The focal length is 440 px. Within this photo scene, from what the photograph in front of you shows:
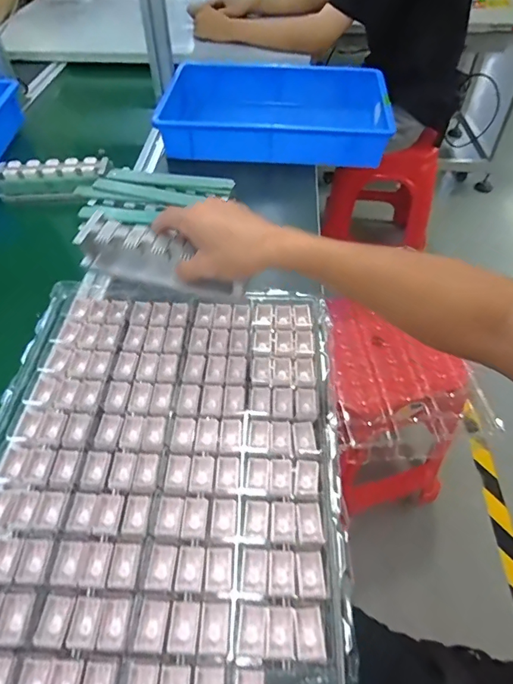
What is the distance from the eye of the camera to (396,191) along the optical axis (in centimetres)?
178.2

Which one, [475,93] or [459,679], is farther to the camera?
[475,93]

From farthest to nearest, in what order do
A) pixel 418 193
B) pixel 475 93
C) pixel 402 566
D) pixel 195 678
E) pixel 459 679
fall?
pixel 475 93 > pixel 418 193 > pixel 402 566 > pixel 459 679 > pixel 195 678

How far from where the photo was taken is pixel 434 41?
1211 millimetres

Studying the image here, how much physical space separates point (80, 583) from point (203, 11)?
4.457 ft

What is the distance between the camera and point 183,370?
20.08 inches

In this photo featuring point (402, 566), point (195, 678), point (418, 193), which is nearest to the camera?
point (195, 678)

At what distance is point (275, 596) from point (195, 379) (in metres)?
0.234

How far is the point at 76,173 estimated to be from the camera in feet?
2.492

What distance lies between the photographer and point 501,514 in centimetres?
112.6

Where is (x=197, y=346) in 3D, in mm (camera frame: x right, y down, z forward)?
(-71, 5, 531)

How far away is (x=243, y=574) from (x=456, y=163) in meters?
2.194

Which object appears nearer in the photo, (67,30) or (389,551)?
(389,551)

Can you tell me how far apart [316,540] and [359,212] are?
1.686m

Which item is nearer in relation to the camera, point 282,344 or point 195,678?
point 195,678

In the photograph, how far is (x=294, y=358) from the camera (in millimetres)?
519

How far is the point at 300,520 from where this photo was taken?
0.404 meters

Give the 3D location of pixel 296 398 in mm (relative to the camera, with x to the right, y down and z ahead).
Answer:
(44, 63, 488)

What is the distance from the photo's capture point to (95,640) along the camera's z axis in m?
0.346

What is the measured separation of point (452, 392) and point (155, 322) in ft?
1.797

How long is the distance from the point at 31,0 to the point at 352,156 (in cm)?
142.4

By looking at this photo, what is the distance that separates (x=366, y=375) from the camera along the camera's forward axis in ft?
2.709

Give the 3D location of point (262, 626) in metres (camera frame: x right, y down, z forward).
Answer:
(0.005, 0.227, 0.352)
